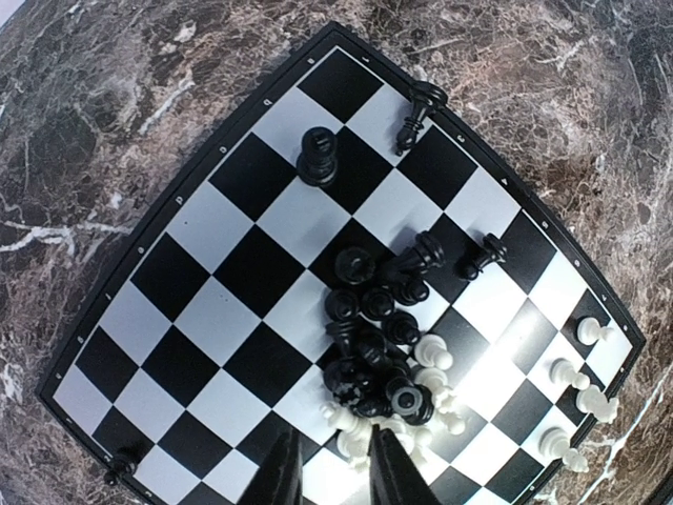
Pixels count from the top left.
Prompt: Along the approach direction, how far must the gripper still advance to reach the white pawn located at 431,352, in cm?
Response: 5.8 centimetres more.

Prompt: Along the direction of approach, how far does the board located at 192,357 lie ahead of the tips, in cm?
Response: Approximately 6.5 centimetres.

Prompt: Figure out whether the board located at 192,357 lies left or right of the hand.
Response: Left, judging by the image.

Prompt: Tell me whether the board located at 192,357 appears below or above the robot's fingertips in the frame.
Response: In the frame, the board located at 192,357 is above the robot's fingertips.

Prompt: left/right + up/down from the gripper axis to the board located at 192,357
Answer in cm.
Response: Go 6.8 centimetres to the left and 2.5 centimetres down.

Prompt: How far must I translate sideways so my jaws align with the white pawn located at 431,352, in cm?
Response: 4.3 centimetres to the right, approximately.

